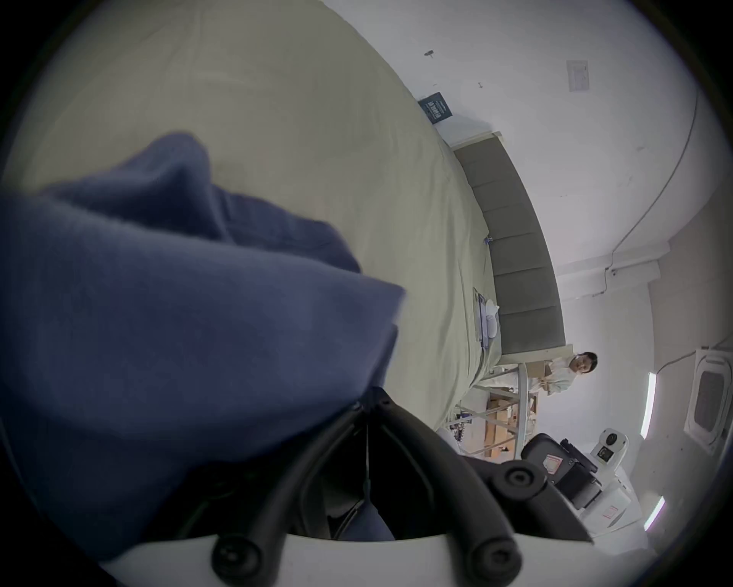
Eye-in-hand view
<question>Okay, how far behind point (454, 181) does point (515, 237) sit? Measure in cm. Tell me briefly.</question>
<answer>The difference in camera distance, point (515, 237) minus point (454, 181), is 13.9 cm.</answer>
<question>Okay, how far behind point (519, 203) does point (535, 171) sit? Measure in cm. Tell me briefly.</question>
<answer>The difference in camera distance, point (535, 171) minus point (519, 203), is 36.4 cm.</answer>
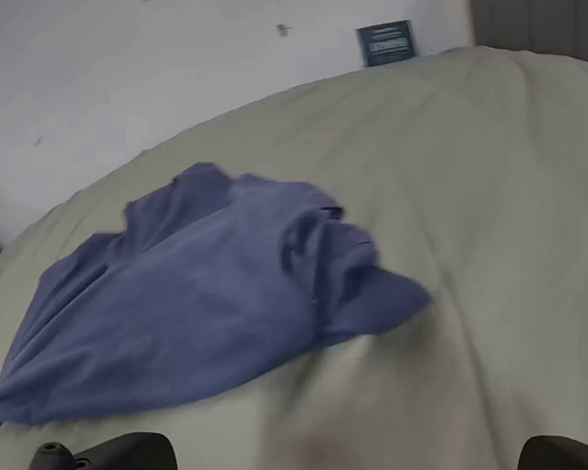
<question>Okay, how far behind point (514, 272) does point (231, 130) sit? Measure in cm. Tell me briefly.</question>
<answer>The difference in camera distance, point (231, 130) minus point (514, 272), is 40.6 cm.</answer>
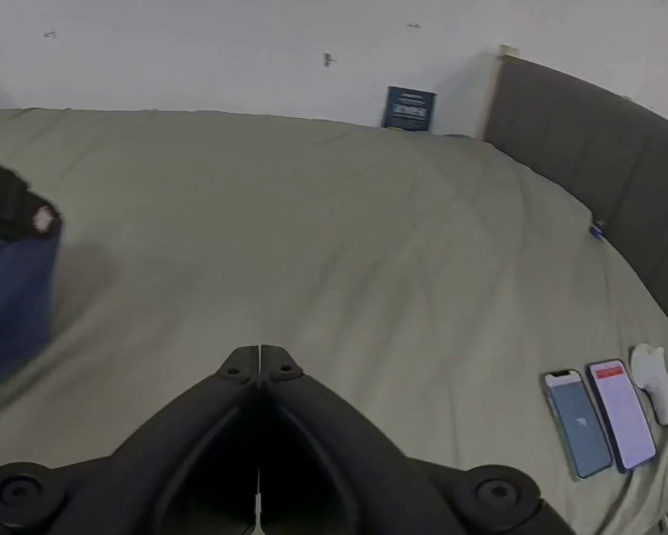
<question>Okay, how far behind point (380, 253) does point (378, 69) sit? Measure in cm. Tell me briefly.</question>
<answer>The difference in camera distance, point (378, 69) minus point (380, 253), is 49.8 cm.</answer>
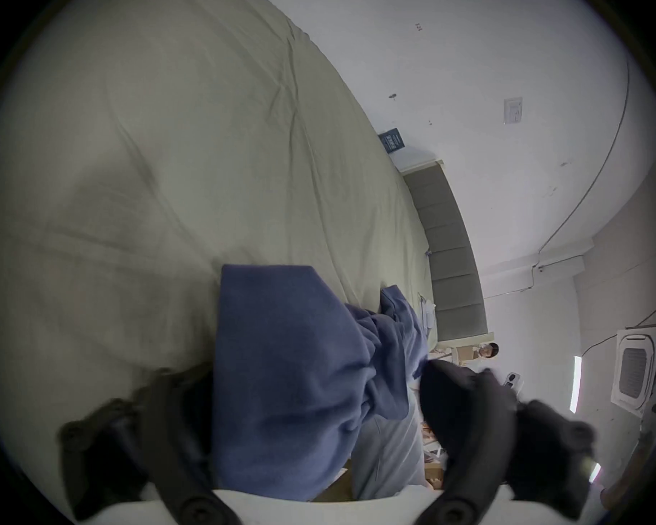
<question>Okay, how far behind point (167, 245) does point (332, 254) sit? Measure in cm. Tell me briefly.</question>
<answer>The difference in camera distance, point (332, 254) minus point (167, 245), is 13.7 cm.</answer>
